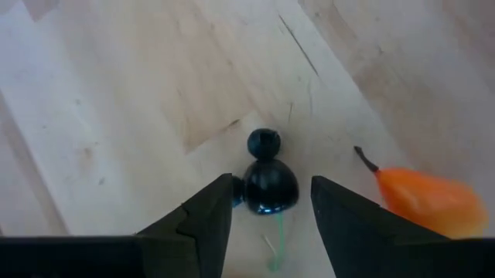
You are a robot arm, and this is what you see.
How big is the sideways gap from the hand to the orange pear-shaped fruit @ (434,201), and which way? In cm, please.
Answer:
5.6 centimetres right
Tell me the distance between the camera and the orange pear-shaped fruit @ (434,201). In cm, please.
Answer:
about 8.9 centimetres
